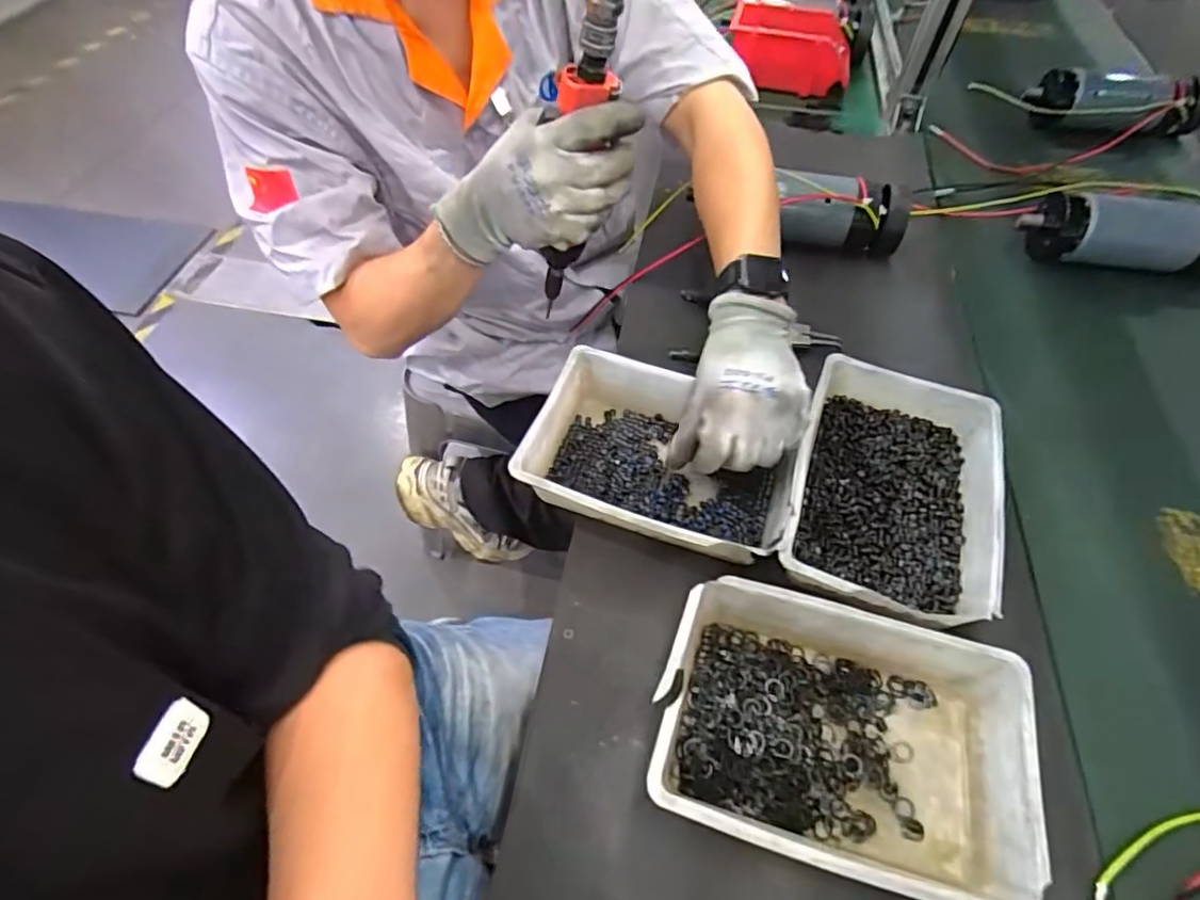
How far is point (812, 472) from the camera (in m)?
0.442
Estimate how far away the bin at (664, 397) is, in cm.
48.5
